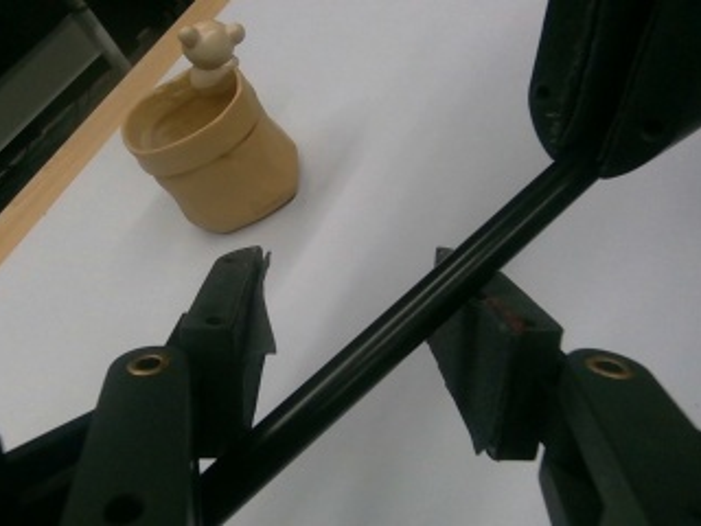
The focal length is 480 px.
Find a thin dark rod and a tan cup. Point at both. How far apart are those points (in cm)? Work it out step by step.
Thin dark rod: at (290, 428), depth ≈ 7.3 cm
Tan cup: at (207, 143), depth ≈ 24.7 cm
Difference across the image ≈ 10.0 cm
Depth difference = 24.7 - 7.3 = 17.4 cm
Total distance = √(difference across the image² + depth difference²) = √(10.0² + 17.4²) = 20.1 cm
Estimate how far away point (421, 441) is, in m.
0.201
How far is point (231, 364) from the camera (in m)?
0.075
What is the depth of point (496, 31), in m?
0.322
